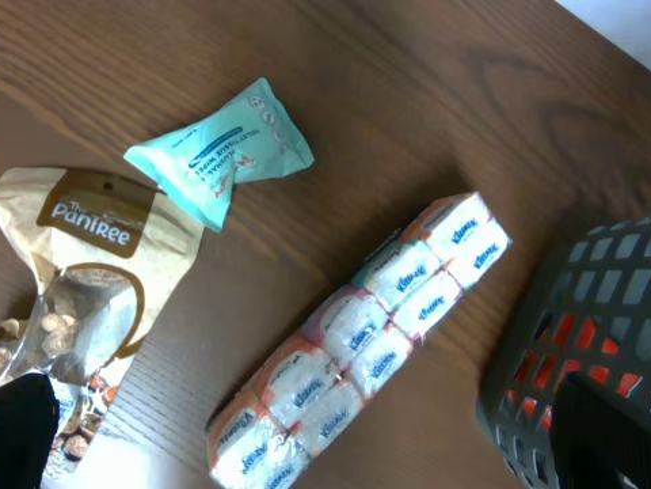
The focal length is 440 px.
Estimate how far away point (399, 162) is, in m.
0.39
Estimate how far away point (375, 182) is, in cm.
38.7
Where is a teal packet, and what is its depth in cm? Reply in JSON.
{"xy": [242, 147], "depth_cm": 32.6}
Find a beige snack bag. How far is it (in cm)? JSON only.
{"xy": [103, 238], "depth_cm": 31.0}
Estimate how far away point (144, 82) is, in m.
0.36
